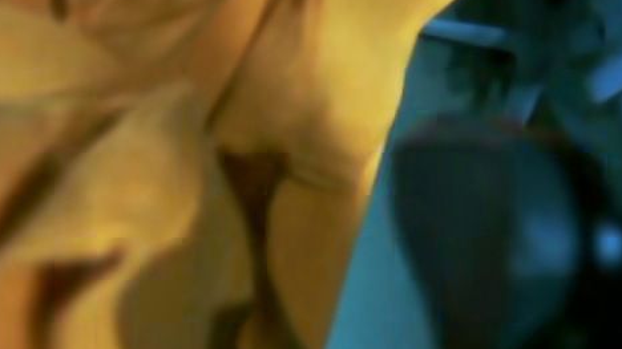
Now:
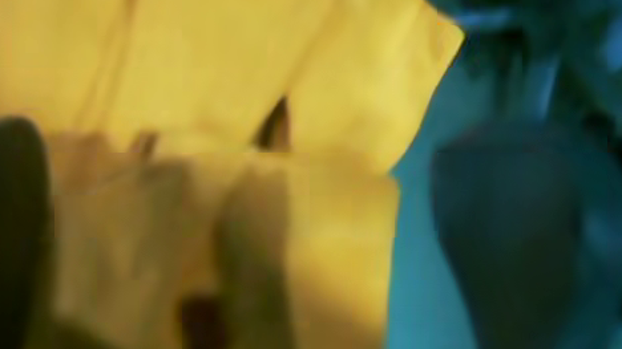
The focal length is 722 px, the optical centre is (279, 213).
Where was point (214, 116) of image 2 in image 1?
out of view
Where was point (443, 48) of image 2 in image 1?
out of view
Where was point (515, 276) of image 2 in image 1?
on the gripper
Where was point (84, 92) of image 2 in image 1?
out of view
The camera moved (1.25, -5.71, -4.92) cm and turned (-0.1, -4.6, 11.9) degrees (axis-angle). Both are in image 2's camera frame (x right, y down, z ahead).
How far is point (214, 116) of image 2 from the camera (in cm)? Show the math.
Same point in image 1: out of view, so can't triangulate
Depth by eye ≈ 23.5 cm
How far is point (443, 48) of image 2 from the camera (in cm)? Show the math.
Same point in image 1: out of view, so can't triangulate
Depth by eye ≈ 28.1 cm
